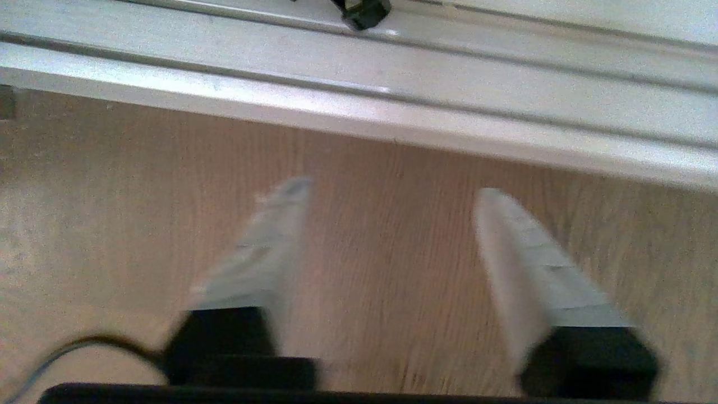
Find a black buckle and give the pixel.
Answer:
(364, 9)

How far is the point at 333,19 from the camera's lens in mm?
268

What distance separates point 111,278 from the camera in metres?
0.38

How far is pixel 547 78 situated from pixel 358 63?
150 mm

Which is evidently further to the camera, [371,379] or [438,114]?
[371,379]

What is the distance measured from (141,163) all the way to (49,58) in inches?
4.32

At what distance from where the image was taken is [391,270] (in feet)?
1.27

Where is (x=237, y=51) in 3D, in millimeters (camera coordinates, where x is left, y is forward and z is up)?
(92, 272, 117)

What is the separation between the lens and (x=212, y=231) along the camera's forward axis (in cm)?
37.0

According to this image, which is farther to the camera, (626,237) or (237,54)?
(626,237)

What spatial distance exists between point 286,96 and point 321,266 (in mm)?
180

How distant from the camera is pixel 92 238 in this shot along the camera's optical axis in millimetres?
368

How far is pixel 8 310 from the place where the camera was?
382mm

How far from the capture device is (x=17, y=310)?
38.2 centimetres

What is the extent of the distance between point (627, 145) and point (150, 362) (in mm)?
518

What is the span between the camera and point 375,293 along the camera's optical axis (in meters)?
0.39

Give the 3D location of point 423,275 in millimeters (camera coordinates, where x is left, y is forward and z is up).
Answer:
(-68, 390, -74)
